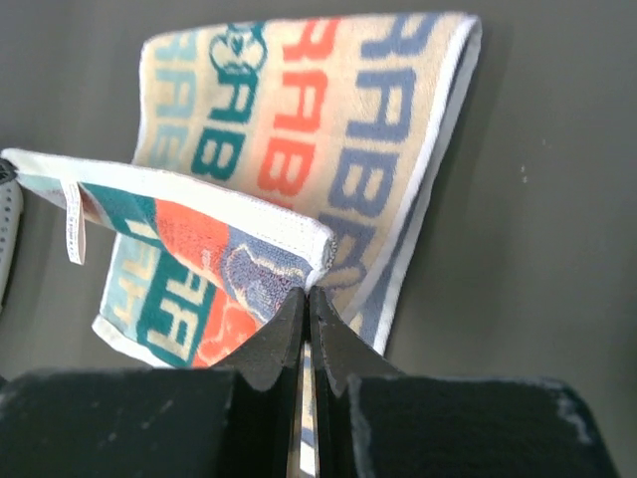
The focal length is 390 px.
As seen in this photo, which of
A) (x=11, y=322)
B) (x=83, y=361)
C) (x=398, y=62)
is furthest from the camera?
(x=11, y=322)

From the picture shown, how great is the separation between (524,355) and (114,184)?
0.735 feet

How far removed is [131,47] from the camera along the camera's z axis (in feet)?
1.169

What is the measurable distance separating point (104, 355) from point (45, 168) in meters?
0.166

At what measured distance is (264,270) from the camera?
0.161 meters

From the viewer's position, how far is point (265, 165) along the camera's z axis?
0.818 feet

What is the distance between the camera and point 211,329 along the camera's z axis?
261mm

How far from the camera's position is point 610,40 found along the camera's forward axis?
166mm

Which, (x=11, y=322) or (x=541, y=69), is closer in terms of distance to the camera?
(x=541, y=69)

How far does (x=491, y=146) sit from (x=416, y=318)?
91 mm

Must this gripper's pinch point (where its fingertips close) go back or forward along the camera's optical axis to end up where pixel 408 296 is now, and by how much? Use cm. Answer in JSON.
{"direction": "forward", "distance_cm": 4.9}

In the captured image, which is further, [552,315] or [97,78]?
[97,78]

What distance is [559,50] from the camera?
0.176m

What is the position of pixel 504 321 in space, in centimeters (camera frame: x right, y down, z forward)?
(8.4, 3.6, 17.5)

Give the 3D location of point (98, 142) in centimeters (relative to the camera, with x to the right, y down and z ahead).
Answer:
(-20.9, -9.4, 36.7)

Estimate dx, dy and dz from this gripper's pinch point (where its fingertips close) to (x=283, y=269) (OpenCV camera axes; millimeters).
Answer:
(-10, -9, 5)

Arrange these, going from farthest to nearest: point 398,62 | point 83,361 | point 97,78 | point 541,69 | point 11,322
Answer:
point 11,322 → point 97,78 → point 83,361 → point 398,62 → point 541,69

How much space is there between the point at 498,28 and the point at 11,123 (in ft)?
1.797

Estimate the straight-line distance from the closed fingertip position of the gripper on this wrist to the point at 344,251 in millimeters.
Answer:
60

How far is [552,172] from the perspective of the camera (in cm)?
17.2

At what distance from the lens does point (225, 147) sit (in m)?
0.269

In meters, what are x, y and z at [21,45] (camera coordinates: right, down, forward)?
(-0.372, -0.247, 0.483)

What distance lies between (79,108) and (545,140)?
0.419 m

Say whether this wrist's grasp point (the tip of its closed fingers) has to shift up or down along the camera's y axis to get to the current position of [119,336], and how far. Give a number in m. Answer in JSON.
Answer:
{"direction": "down", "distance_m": 0.055}

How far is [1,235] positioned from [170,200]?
1.107ft

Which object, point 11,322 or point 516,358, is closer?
point 516,358

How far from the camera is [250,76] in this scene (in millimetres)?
264
